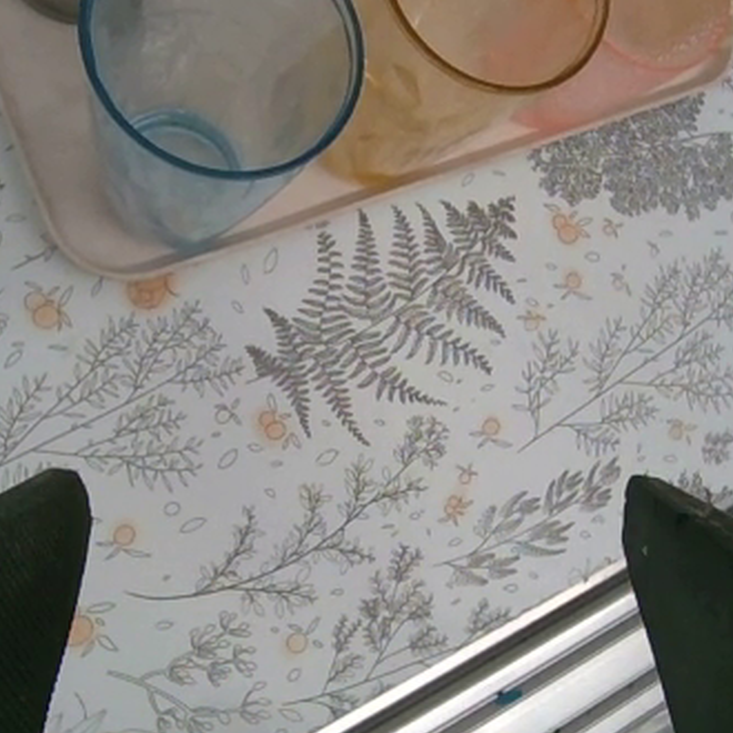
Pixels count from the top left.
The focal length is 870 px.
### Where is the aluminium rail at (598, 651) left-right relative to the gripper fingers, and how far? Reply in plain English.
With respect to the gripper tips, the lateral displacement of the aluminium rail at (598, 651) is 123 mm to the right.

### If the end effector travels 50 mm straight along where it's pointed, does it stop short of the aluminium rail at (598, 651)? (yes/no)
yes

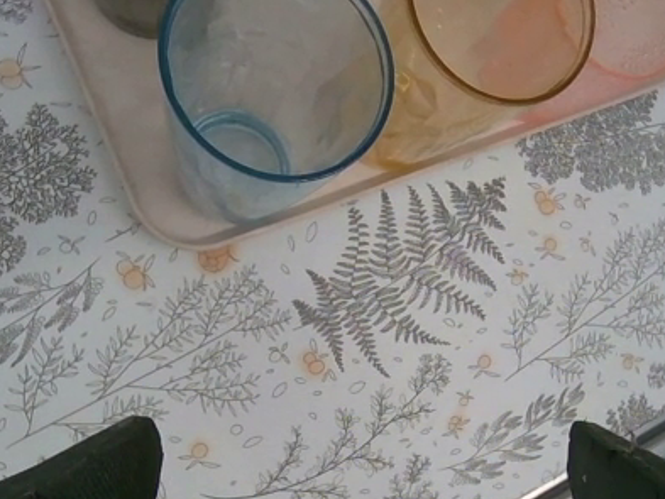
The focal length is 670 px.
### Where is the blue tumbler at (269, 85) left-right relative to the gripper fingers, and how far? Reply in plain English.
With respect to the gripper tips, the lateral displacement of the blue tumbler at (269, 85) is 46 mm to the left.

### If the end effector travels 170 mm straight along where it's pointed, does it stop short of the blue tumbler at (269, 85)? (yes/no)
yes

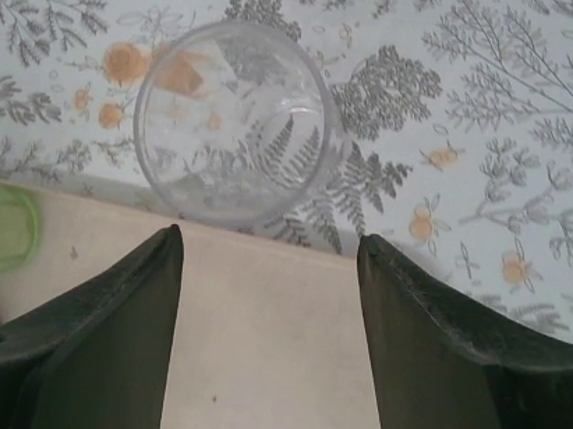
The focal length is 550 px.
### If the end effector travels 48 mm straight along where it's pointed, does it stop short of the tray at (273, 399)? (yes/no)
no

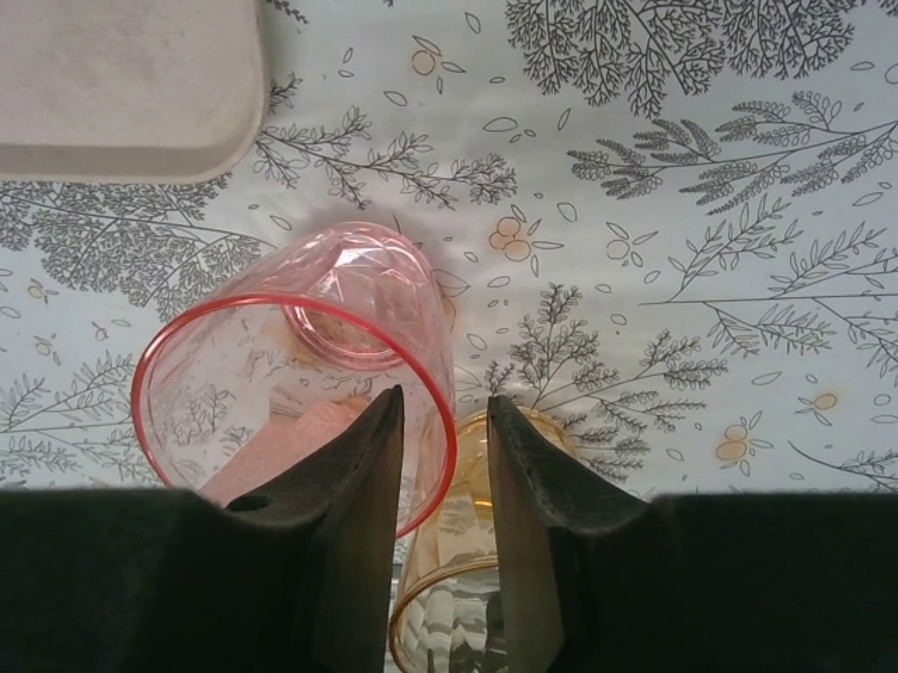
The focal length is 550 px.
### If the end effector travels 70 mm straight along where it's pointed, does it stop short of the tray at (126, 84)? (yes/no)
yes

